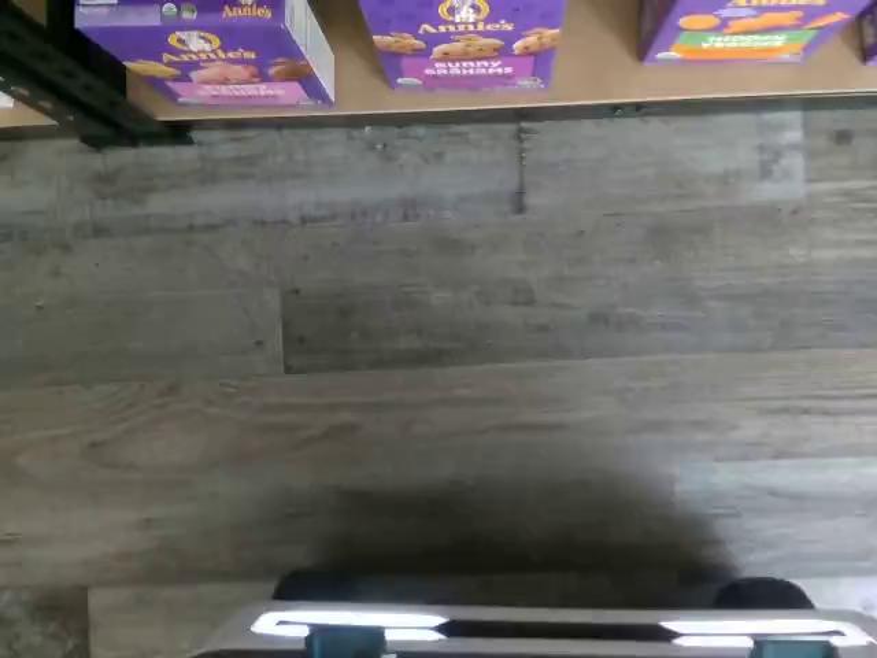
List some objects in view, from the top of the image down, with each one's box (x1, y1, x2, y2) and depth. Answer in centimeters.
1. purple cracker box: [75, 0, 334, 106], 58.6 cm
2. purple cracker box: [360, 0, 566, 90], 61.8 cm

